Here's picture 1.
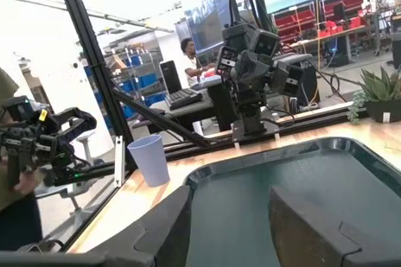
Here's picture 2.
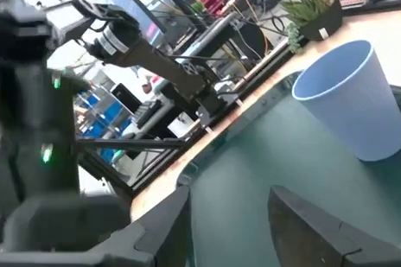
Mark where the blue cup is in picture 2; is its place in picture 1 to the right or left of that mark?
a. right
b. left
b.
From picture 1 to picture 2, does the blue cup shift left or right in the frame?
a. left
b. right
b.
